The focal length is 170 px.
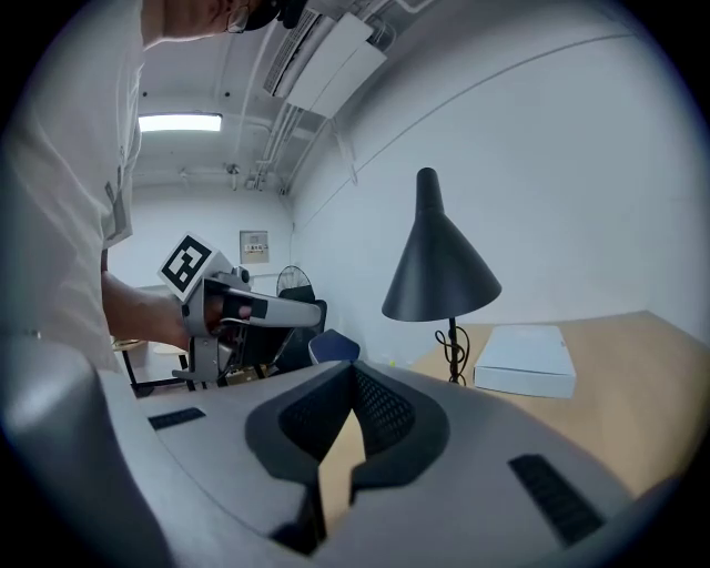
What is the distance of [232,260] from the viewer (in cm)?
221.0

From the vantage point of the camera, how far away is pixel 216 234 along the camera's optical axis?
81.91 inches

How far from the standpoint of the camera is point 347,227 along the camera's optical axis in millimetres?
1603

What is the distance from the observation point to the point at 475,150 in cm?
65.7

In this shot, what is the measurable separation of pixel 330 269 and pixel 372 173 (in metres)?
1.108

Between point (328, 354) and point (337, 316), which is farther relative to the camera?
point (337, 316)

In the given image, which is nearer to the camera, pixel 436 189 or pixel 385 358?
pixel 436 189

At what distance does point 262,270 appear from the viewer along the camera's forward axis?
2477 millimetres

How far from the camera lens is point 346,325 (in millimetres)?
1793

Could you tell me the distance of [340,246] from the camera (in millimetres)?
1737

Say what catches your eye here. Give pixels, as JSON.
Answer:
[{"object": "lamp", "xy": [440, 267]}]

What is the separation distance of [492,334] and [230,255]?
118.40 inches

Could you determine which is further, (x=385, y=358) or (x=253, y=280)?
(x=253, y=280)

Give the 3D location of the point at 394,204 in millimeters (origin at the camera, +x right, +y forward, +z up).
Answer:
(275, 1147, 562)

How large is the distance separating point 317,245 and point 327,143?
1329mm

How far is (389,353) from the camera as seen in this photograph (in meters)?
1.327

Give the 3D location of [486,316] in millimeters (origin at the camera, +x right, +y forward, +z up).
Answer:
(681, 744, -185)

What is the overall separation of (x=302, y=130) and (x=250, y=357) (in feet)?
8.506
